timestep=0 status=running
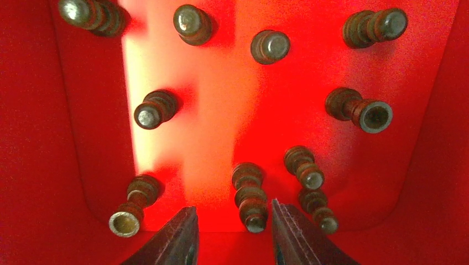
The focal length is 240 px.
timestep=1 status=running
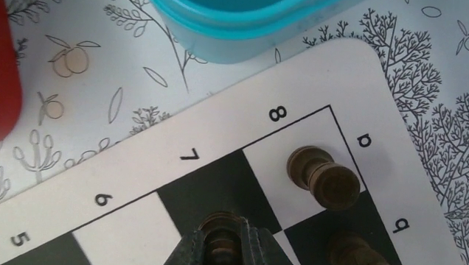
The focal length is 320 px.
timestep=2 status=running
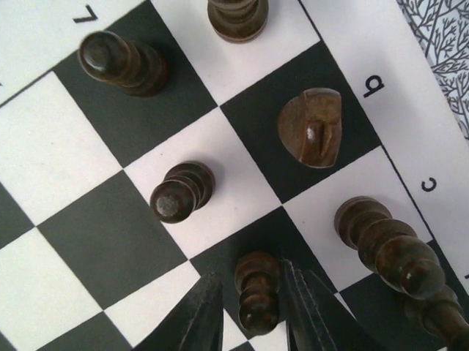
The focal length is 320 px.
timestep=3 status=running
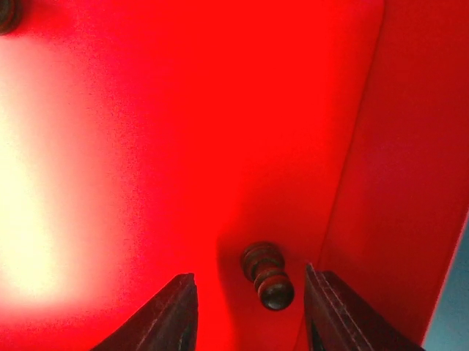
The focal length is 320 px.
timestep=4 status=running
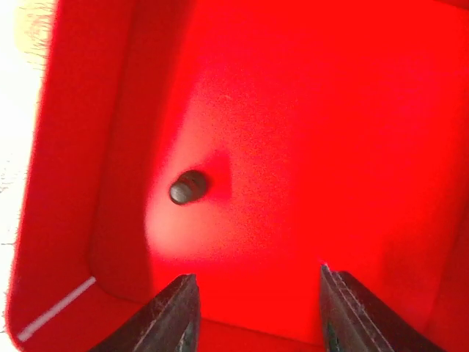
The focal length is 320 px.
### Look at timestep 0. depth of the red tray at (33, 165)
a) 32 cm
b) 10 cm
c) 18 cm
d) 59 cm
b

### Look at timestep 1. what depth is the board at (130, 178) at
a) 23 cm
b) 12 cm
b

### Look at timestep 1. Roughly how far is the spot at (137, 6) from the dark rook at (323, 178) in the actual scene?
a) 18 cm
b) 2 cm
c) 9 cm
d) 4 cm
c

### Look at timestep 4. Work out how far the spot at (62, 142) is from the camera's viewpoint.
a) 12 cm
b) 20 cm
a

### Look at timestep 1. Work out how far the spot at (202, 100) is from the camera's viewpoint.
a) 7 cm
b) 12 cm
b

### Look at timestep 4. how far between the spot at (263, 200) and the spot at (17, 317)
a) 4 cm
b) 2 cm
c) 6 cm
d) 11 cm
d

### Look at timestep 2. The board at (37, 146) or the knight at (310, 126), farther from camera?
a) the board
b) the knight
a

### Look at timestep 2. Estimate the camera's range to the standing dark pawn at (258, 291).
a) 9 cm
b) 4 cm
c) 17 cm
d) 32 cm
a

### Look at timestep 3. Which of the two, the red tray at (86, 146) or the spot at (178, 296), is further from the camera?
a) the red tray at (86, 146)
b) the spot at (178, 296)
a

